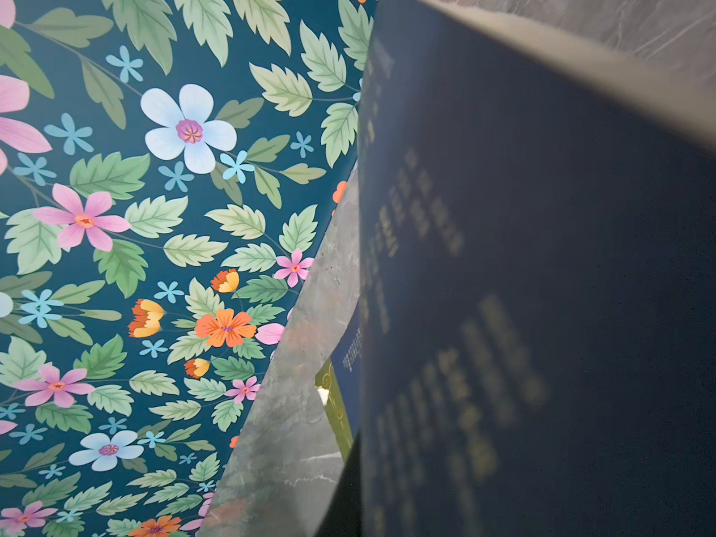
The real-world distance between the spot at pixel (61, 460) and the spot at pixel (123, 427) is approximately 8.5 centimetres.
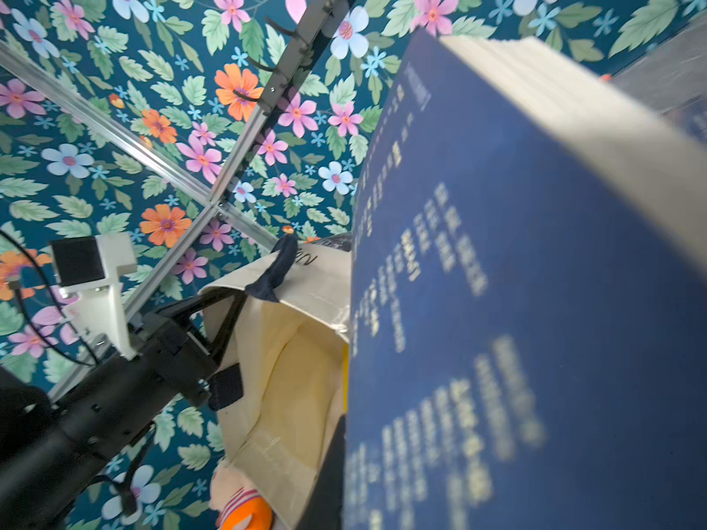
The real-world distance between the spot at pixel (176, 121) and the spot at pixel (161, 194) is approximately 19.0 centimetres.
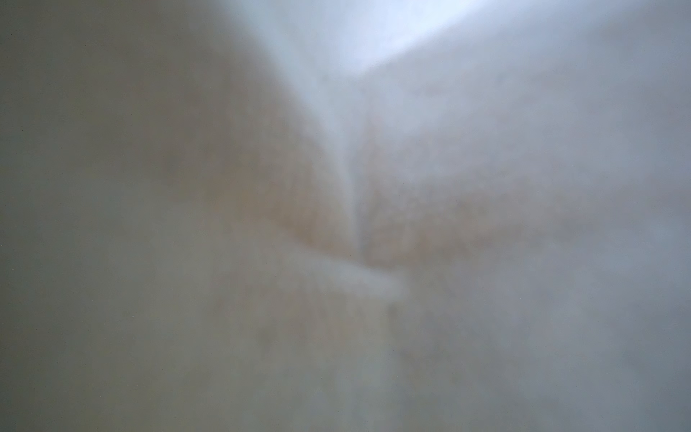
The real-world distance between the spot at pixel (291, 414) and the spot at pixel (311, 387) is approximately 2.5 centimetres.
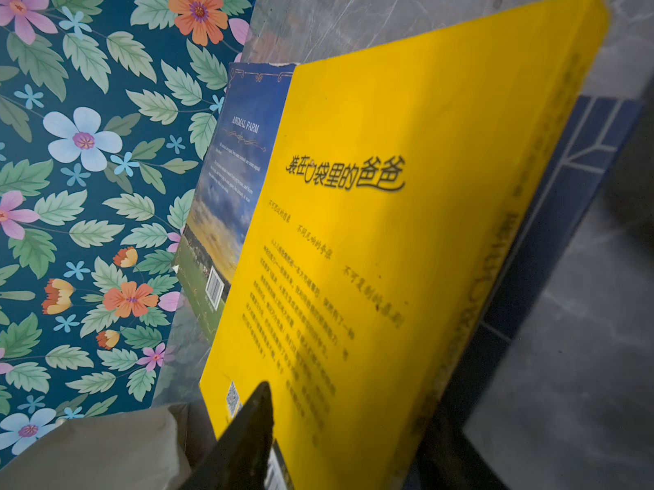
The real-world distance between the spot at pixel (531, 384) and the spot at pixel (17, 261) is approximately 62.1 centimetres.
